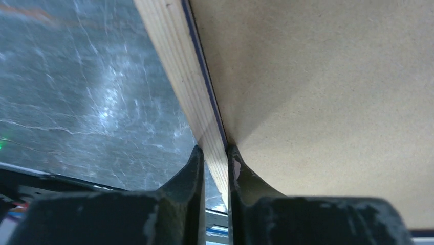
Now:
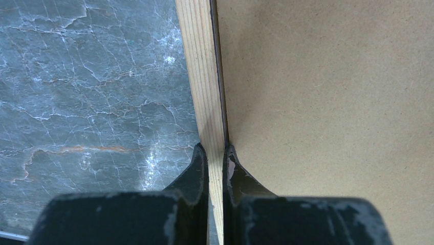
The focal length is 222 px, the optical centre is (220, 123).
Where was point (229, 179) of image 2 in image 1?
on the gripper
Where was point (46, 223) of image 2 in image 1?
on the gripper
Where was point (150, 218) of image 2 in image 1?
on the gripper
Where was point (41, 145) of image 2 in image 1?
out of view
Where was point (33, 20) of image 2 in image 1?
out of view
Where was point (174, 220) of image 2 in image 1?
on the gripper
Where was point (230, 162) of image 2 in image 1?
on the gripper
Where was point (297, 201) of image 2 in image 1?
on the gripper
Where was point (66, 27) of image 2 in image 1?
out of view
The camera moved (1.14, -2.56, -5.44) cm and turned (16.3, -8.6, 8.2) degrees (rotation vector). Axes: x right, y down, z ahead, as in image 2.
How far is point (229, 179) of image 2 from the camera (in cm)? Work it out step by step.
Match in image 1: it moves with the camera, so can't triangulate
Depth by eye ≈ 8.9 cm
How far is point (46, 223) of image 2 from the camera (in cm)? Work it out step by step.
Match in image 1: it moves with the camera, so can't triangulate
Depth by eye ≈ 3.2 cm
